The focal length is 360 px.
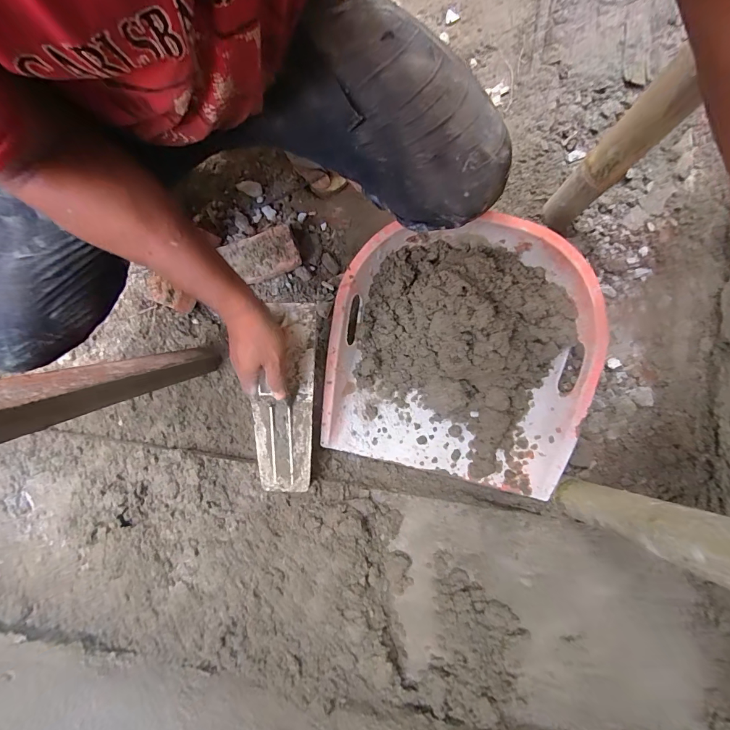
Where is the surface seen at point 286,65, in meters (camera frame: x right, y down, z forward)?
(-0.083, -0.320, 0.385)

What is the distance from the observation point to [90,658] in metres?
0.540

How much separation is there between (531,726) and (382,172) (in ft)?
2.659

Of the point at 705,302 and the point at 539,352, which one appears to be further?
the point at 705,302

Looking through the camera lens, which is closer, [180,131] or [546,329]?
[180,131]

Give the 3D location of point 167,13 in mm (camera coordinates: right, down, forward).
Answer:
(-120, -212, 218)

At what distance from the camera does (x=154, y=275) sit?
68.7 cm

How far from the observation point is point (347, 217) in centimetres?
74.0

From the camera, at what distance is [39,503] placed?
59.6cm

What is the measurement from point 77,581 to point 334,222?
76.0 centimetres

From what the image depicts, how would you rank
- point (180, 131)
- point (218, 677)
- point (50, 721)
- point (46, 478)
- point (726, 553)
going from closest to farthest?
point (726, 553), point (180, 131), point (50, 721), point (218, 677), point (46, 478)

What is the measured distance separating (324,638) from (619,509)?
17.71 inches

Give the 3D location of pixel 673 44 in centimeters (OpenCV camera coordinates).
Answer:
(61.1, -63.5, 71.4)

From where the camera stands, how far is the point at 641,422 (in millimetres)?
642

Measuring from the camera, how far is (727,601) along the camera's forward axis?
0.545 metres

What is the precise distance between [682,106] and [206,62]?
20.09 inches

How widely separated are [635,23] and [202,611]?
1.336 meters

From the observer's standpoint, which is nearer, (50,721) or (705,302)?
(50,721)

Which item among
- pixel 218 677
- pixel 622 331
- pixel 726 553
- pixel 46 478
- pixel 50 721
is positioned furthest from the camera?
pixel 622 331

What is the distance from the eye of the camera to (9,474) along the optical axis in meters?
0.603

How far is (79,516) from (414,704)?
601 mm

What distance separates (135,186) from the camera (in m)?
0.357

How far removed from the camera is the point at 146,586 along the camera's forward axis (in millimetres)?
544
